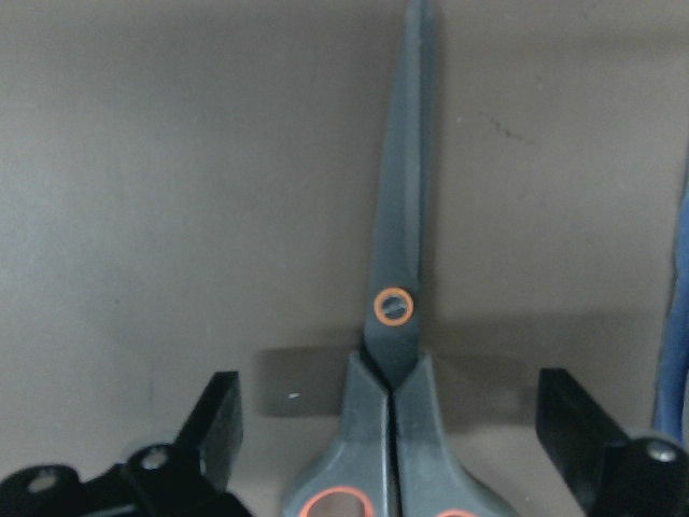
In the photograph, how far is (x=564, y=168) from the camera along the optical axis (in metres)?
0.141

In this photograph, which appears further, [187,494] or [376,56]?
[376,56]

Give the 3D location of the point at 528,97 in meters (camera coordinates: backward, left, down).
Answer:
(-0.139, -0.050, -0.045)

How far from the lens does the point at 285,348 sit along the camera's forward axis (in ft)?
0.500

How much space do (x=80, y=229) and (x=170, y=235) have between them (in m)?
0.029

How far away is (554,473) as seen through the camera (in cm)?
15.2

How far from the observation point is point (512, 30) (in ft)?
0.447

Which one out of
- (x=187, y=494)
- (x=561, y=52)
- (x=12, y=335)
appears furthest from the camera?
(x=12, y=335)

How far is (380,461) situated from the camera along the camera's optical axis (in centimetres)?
13.4

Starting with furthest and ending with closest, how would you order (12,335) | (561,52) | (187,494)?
(12,335) > (561,52) > (187,494)

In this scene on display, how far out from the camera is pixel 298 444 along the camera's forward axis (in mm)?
155

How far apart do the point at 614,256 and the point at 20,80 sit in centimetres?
18.3

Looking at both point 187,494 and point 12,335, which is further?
point 12,335

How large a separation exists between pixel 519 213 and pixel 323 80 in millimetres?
68

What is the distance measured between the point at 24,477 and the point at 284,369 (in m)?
0.073

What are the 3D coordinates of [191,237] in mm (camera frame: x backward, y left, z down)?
(-151, 48, -6)

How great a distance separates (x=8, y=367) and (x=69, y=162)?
0.228 feet

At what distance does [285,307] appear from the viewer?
151 millimetres

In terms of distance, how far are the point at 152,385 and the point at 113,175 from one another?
0.217 ft

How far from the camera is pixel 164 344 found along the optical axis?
155mm

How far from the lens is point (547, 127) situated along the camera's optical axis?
14.0cm

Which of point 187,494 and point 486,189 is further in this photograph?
point 486,189

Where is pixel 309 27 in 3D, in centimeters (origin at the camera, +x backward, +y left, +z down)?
(-14.1, 1.1, -6.5)
